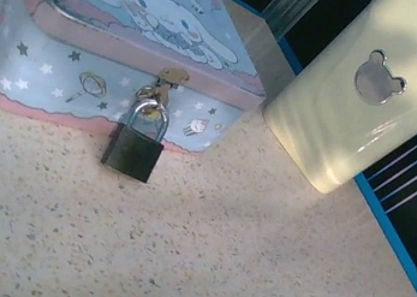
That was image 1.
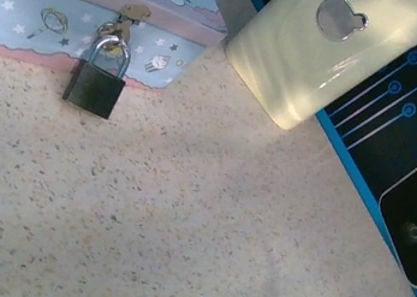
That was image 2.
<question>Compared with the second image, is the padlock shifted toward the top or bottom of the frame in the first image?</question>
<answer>Bottom</answer>
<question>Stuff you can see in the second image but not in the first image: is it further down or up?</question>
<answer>Down</answer>
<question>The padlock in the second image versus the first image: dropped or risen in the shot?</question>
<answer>Risen</answer>
